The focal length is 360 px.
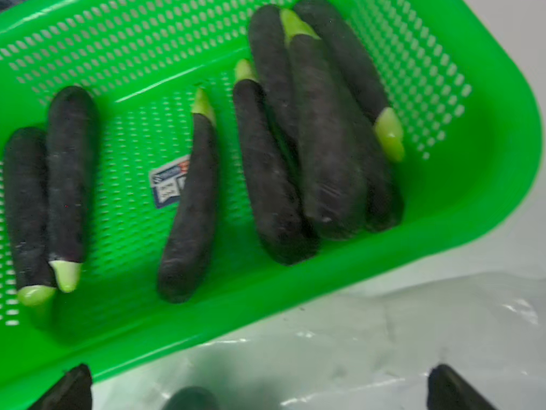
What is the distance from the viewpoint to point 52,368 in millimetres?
170

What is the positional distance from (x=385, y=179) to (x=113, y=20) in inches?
9.40

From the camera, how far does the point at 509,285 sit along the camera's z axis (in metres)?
0.24

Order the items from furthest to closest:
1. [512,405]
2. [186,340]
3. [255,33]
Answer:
[255,33]
[512,405]
[186,340]

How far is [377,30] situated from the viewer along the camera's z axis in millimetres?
261

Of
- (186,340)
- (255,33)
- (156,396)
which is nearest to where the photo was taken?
(186,340)

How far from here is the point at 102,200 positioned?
0.30 meters

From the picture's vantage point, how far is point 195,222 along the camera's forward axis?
9.72 inches

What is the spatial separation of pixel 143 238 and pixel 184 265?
0.07 meters

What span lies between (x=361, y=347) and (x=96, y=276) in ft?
0.65

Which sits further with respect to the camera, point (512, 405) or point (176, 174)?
point (176, 174)

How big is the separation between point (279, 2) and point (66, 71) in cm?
19.2

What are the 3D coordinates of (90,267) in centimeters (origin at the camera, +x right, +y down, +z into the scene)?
(-14.4, 4.5, 28.2)

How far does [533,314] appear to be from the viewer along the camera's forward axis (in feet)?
0.77

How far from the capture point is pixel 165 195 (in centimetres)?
29.1

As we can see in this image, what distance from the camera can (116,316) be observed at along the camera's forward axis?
267 millimetres

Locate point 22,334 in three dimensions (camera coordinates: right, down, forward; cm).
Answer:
(-18.1, 8.6, 26.0)

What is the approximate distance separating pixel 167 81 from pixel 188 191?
0.13 meters

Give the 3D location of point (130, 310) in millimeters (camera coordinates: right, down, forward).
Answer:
(-105, 71, 266)

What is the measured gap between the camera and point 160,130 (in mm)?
317

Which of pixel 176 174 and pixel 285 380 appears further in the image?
pixel 176 174

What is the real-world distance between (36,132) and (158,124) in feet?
0.34
